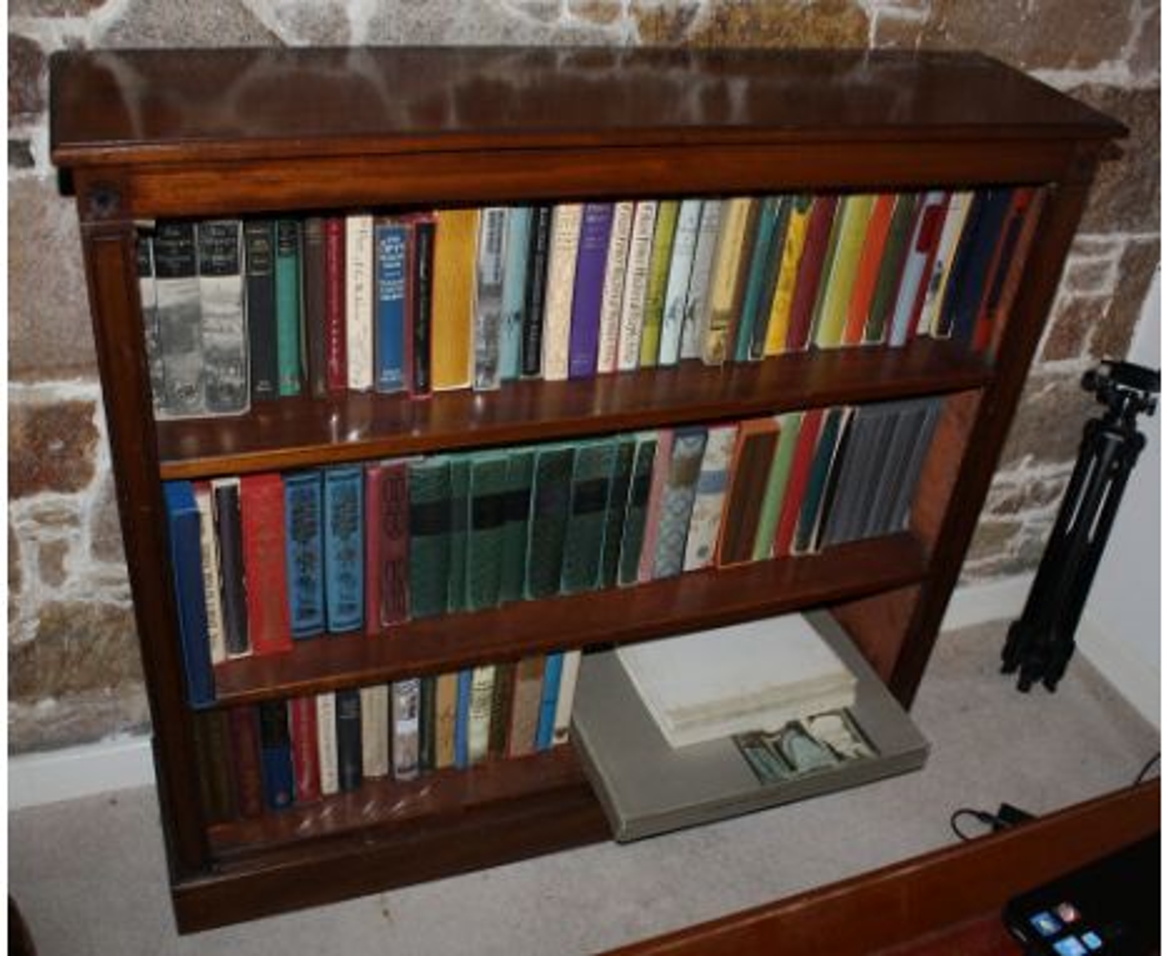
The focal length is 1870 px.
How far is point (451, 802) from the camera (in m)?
2.599
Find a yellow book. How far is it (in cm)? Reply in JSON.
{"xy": [454, 299], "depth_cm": 218.1}
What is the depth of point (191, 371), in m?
2.128
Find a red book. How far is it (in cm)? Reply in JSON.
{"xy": [266, 561], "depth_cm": 229.0}
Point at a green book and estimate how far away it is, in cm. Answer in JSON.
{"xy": [288, 306], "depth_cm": 213.7}
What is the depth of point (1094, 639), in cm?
315.0
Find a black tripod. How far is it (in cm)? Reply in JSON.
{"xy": [1082, 526], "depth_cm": 286.3}
